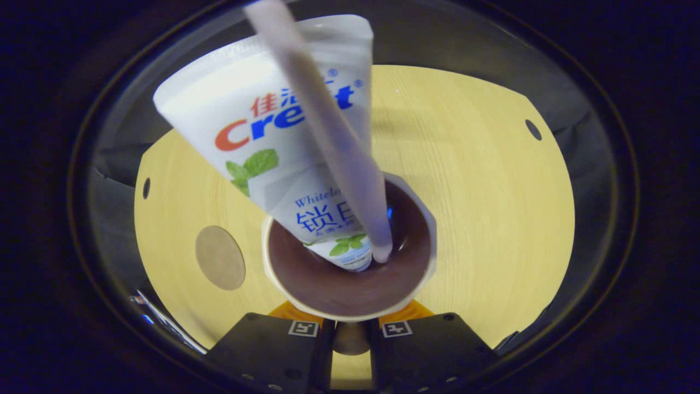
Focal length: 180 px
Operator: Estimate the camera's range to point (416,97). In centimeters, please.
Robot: It's roughly 19.1 cm from the lens.
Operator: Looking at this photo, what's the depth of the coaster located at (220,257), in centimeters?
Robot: Maybe 15.3 cm.
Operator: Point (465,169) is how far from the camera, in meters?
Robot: Its depth is about 0.170 m.
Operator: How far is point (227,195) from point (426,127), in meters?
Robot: ~0.252 m
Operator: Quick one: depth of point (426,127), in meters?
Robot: Estimated at 0.179 m.
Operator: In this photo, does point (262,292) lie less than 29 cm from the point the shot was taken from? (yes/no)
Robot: yes
